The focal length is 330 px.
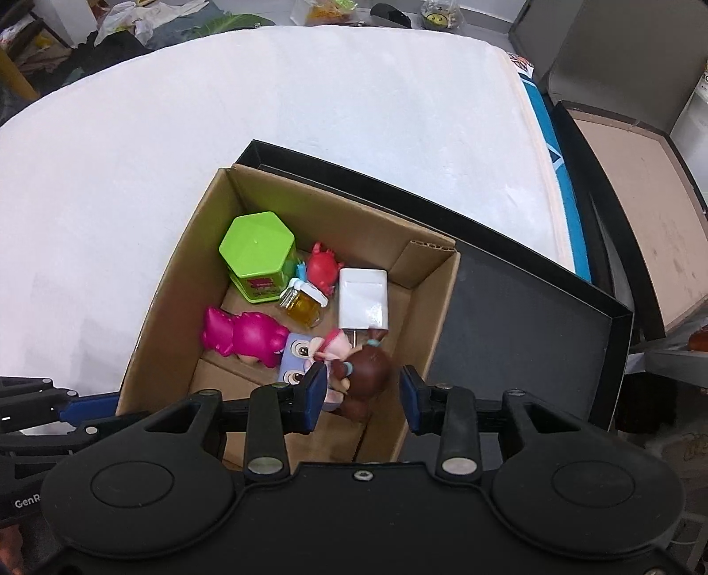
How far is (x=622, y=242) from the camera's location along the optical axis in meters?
0.323

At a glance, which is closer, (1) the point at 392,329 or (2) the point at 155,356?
(2) the point at 155,356

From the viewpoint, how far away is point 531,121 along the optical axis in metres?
0.331

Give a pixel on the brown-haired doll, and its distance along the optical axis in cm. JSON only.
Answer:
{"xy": [365, 372], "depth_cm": 20.3}

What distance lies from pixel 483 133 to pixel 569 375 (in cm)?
27.5

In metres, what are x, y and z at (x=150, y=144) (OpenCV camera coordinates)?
(-0.240, -0.169, 0.288)

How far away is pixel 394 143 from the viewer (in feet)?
1.024

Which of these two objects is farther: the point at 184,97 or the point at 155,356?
the point at 184,97

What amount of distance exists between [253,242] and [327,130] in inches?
6.73

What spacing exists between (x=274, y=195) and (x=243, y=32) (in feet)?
1.138

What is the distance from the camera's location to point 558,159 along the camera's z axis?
335 millimetres

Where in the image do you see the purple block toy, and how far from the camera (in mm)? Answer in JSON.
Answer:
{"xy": [299, 358], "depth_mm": 214}

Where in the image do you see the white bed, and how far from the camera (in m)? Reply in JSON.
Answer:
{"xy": [221, 111], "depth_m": 0.305}

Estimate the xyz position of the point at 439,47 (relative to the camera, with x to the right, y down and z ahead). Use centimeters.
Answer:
(10.6, -34.1, 35.3)

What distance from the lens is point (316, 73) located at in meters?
0.325

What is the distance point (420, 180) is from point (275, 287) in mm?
177

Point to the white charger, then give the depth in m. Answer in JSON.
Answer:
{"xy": [364, 305], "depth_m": 0.244}

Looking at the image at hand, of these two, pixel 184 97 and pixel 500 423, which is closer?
pixel 500 423

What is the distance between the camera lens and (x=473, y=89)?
337 mm

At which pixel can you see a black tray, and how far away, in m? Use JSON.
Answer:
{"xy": [527, 319], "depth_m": 0.283}

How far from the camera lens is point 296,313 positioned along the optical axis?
0.239 metres

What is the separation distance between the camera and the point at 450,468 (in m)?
0.057
